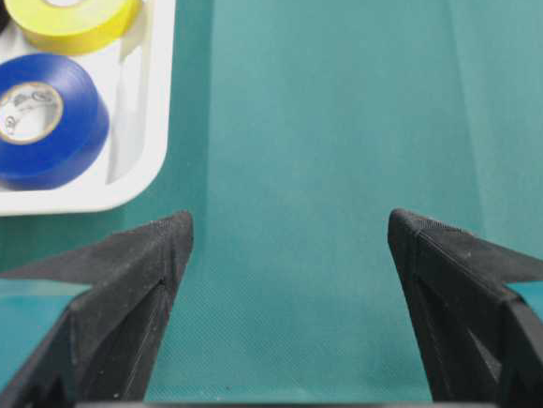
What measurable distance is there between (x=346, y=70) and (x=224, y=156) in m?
0.08

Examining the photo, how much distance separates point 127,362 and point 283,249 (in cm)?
16.3

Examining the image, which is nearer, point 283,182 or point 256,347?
point 256,347

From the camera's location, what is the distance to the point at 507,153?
0.30m

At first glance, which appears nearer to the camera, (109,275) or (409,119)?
(109,275)

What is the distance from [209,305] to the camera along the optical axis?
0.930 ft

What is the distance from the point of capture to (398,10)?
13.59 inches

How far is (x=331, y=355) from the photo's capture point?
27.1 cm

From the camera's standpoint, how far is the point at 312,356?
10.67 inches

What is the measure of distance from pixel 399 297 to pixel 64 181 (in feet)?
0.59

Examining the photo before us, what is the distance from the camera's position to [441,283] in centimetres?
12.8

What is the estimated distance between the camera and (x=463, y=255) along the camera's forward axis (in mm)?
119

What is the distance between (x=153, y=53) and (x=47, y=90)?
0.216 feet

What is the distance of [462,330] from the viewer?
0.432 feet

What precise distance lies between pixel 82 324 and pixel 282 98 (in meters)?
0.25

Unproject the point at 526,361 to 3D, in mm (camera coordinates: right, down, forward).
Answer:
(39, 24, 90)

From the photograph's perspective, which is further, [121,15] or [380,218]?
[121,15]

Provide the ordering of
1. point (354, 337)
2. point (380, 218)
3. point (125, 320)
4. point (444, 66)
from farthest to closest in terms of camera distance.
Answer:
point (444, 66) > point (380, 218) > point (354, 337) > point (125, 320)

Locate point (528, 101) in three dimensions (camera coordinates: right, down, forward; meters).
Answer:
(0.136, -0.054, 0.316)

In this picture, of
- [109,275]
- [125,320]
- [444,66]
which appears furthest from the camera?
[444,66]

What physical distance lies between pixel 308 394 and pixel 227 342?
4.4 cm

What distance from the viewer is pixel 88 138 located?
30.4 cm

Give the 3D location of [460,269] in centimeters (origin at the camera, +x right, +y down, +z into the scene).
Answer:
(3.7, 1.3, 11.6)
